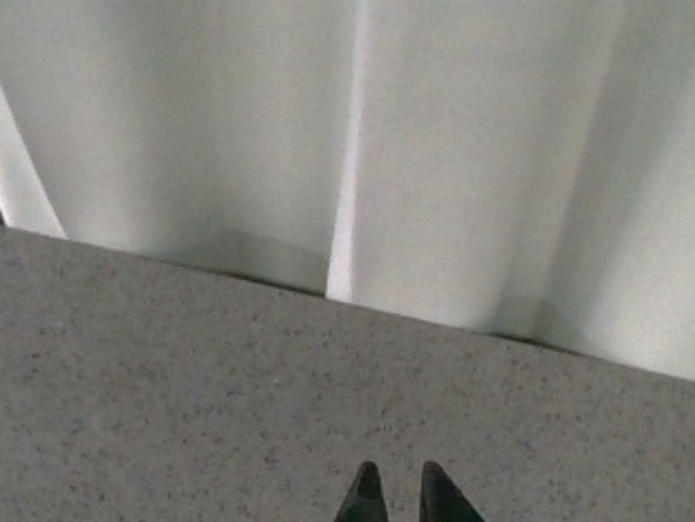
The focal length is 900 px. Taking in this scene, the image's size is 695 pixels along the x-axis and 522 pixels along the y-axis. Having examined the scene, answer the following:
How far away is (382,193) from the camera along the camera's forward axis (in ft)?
1.392

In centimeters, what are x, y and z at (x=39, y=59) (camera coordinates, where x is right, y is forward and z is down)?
(-14.3, 40.8, -9.3)

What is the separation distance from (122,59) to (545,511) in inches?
11.53

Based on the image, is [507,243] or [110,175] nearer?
[507,243]

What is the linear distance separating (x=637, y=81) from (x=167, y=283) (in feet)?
0.893

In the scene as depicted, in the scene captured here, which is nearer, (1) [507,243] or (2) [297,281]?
(1) [507,243]

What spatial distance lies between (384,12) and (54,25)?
0.155 metres

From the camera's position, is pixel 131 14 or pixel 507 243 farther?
pixel 507 243

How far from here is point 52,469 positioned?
430mm

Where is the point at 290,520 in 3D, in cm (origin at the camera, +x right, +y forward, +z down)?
(-2.7, 41.7, 12.3)

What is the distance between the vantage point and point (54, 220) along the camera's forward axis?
0.513 m

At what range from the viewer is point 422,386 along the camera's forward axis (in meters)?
0.467

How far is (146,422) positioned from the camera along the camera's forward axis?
1.471 ft

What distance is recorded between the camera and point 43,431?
1.456ft

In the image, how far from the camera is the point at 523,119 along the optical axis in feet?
1.240

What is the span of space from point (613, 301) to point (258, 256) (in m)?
0.207

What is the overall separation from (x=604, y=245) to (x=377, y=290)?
0.391 feet

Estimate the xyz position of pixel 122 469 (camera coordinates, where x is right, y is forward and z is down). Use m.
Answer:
(-0.111, 0.431, 0.103)

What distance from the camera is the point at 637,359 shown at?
0.481m

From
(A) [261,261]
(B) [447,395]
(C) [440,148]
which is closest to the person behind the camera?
(C) [440,148]

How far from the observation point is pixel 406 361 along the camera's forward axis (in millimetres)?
477

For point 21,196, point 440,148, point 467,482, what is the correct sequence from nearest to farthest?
1. point 440,148
2. point 467,482
3. point 21,196

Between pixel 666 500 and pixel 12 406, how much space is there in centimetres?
32.9
